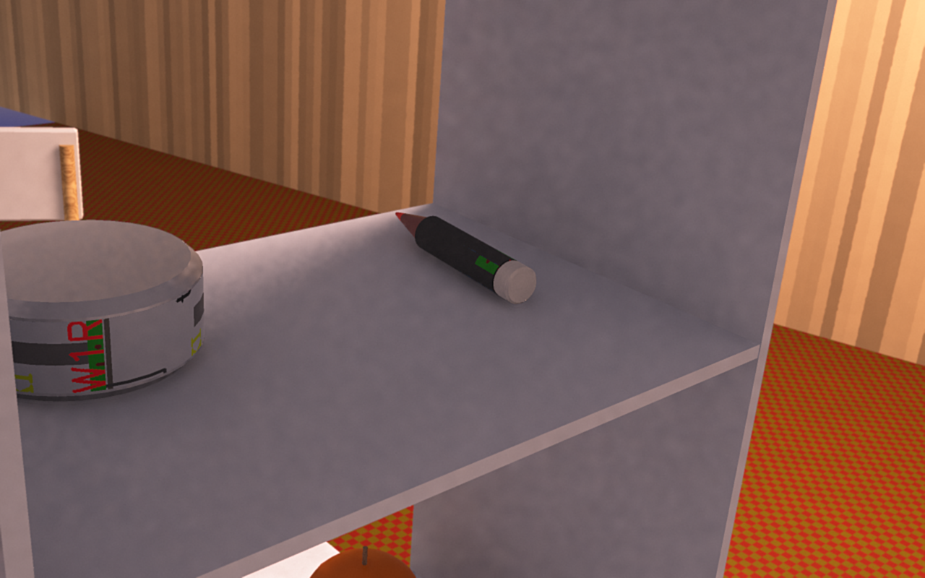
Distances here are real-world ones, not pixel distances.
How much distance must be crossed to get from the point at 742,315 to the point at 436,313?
4.82 inches

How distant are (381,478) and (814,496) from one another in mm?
2561

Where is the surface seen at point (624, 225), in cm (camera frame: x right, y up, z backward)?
(7.0, 2.7, -47.3)

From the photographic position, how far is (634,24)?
0.45 meters

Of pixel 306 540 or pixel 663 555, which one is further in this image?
pixel 663 555

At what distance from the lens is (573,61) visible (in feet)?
1.56

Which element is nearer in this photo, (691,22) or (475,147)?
(691,22)

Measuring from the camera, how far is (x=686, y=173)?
0.44 m

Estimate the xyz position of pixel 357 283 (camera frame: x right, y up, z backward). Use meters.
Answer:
(-0.044, 0.002, -0.461)

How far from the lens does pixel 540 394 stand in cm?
38.0

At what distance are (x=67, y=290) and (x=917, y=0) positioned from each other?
10.658 feet

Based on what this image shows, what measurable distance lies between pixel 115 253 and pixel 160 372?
0.156ft

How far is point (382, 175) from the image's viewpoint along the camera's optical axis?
14.322 feet

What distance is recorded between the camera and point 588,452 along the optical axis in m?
0.52

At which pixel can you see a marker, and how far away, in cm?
(472, 257), 46.3 cm

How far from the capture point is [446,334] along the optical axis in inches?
16.54

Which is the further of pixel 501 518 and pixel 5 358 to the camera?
pixel 501 518

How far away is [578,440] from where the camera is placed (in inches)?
20.59
